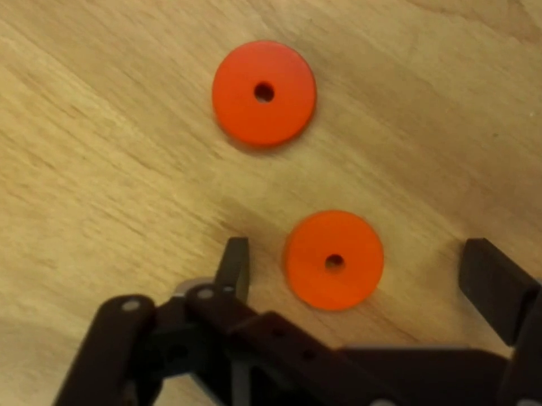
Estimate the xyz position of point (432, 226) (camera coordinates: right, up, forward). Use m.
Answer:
(0.063, -0.009, 0.160)

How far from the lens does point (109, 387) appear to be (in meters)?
0.08

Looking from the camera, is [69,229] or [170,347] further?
[69,229]

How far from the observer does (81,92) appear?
0.498 ft

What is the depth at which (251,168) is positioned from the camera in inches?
6.14

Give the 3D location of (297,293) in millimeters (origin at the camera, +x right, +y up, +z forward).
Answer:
(10, -34, 156)

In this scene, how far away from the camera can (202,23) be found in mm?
150

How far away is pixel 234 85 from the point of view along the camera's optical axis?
0.471 feet

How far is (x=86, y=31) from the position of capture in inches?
5.90

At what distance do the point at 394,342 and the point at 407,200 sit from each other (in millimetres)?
57

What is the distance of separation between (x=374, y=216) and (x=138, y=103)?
0.10 metres

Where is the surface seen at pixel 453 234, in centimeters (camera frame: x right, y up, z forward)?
(7.1, -1.2, 16.0)

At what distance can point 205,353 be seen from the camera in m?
0.12

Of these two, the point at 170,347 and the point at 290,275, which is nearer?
the point at 170,347

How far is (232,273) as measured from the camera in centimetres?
12.9

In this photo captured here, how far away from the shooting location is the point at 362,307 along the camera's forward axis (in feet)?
0.53

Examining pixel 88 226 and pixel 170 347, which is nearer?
pixel 170 347

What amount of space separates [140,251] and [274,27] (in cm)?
9.7

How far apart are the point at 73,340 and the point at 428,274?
14.0 cm

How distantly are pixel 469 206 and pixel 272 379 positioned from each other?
11.3 cm

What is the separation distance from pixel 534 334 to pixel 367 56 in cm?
10.7
